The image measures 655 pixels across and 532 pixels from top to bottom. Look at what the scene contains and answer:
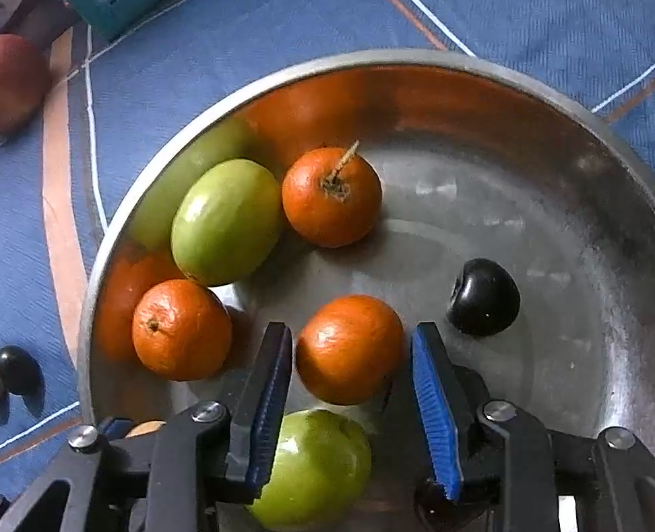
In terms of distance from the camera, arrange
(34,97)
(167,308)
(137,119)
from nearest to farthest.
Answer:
(167,308) → (137,119) → (34,97)

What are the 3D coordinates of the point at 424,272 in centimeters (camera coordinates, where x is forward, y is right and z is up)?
(15.4, 3.7, -0.3)

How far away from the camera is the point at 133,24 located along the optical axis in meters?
0.237

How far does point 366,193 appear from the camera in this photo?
140mm

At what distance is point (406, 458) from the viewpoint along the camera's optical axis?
139 millimetres

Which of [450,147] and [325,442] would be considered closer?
[325,442]

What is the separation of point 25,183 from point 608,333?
1.090 ft

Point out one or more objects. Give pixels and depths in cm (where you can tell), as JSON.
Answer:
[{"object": "orange", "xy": [350, 351], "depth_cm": 10.3}, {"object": "steel bowl", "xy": [484, 58]}, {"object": "green fruit", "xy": [316, 466], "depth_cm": 11.2}, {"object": "dark fruit", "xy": [484, 297], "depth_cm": 12.6}]

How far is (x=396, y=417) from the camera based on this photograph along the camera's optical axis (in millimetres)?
144

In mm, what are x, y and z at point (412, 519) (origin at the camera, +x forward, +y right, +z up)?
(132, 30, -96)

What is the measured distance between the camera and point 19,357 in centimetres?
17.3

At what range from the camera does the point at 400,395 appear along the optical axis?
14.5 cm

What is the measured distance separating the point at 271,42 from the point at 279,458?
198mm

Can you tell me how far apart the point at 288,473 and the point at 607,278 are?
130 millimetres

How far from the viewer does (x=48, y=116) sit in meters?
0.233

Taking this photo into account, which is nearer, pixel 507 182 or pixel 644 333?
pixel 644 333

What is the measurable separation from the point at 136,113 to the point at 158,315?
0.440 ft

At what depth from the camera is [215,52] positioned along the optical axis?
0.207 m
